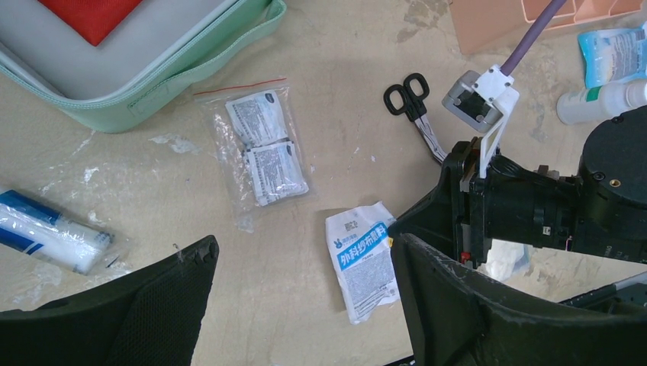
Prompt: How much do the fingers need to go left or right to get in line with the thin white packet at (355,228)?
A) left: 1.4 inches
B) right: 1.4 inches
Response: B) right: 1.4 inches

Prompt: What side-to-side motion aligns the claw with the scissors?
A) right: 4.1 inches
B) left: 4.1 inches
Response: A) right: 4.1 inches

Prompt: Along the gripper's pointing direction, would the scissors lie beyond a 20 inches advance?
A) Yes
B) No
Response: B) No

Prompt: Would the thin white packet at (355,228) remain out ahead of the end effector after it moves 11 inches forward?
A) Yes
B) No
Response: B) No

